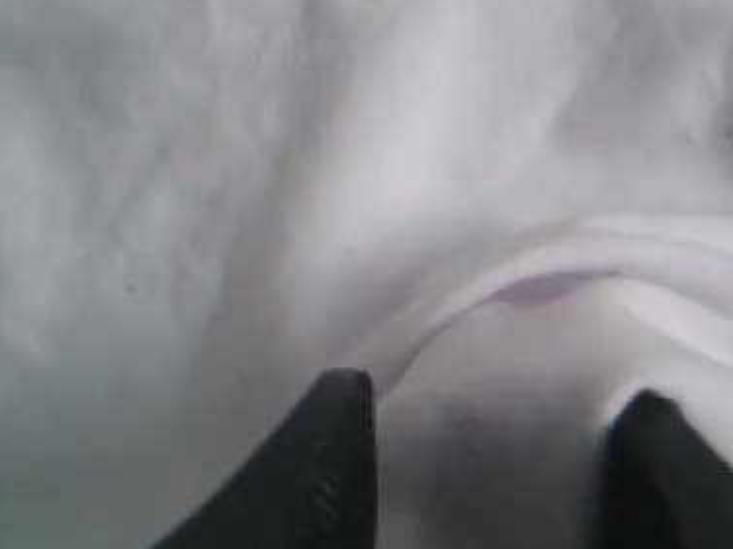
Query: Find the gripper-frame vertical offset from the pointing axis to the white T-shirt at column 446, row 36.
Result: Shift 2.5 centimetres up.
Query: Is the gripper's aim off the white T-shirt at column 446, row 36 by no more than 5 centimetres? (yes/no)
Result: Yes.
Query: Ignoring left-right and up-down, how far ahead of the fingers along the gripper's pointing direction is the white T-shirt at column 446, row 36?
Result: Estimated 11.1 centimetres.
